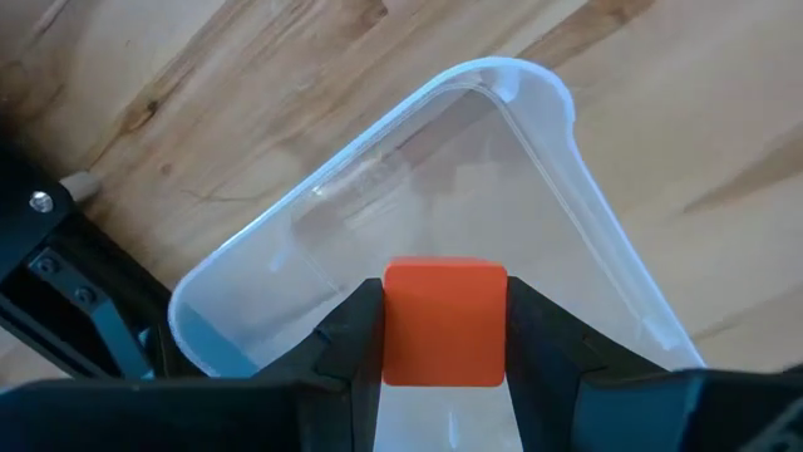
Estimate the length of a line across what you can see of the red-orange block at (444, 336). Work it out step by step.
Real span ≈ 3.1 cm
Endpoints: (444, 385), (445, 258)
Span in pixels = √((445 − 444)² + (385 − 258)²) = 127 px
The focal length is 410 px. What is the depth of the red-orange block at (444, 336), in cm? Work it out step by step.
Distance from the camera = focal length × real span / span in pixels = 410 × 3.1 / 127 = 10.0 cm
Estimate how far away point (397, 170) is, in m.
0.19
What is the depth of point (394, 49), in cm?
16.7
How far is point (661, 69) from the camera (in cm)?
16.5
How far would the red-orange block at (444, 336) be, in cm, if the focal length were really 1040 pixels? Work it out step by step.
Distance from the camera = focal length × real span / span in pixels = 1040 × 3.1 / 127 = 25.4 cm
